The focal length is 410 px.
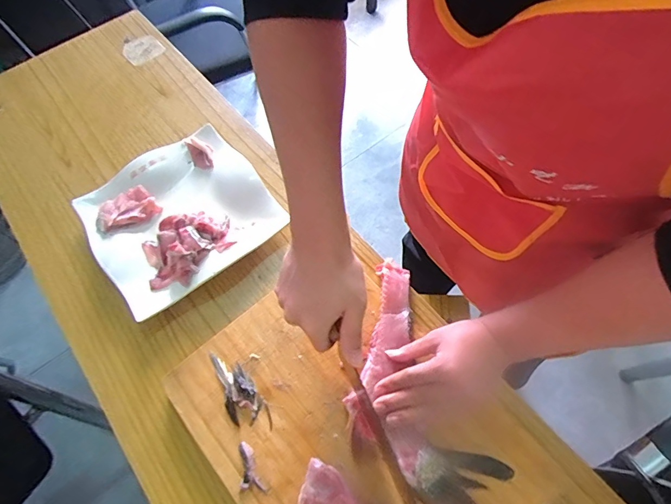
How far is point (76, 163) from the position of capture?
691 millimetres

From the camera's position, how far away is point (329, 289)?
1.267 ft

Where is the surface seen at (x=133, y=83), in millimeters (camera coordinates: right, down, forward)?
(-375, -313, 762)

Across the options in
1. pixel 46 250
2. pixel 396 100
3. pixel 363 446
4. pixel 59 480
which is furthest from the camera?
pixel 396 100

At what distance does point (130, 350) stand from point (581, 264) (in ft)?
1.908

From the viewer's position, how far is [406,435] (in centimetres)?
44.2

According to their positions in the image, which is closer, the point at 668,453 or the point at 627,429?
the point at 668,453

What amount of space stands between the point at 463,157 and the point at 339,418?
331mm

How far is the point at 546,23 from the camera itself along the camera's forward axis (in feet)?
0.635

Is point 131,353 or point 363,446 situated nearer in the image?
point 363,446

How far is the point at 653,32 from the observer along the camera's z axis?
0.585ft

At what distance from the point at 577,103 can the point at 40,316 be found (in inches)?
69.52

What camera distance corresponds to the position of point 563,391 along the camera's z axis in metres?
1.218

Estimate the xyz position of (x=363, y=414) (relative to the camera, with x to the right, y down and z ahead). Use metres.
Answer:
(0.031, 0.179, 0.452)

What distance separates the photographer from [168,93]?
0.739m

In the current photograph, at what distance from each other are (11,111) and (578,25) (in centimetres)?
90.9

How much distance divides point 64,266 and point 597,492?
72.9cm

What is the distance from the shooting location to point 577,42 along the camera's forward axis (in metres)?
0.193

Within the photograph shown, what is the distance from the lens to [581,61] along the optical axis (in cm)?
19.9

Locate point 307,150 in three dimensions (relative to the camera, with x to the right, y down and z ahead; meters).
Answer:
(-0.026, -0.096, 0.387)

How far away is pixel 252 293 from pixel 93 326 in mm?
219

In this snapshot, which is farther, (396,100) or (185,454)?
(396,100)

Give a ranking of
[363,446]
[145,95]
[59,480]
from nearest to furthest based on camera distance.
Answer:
[363,446], [145,95], [59,480]
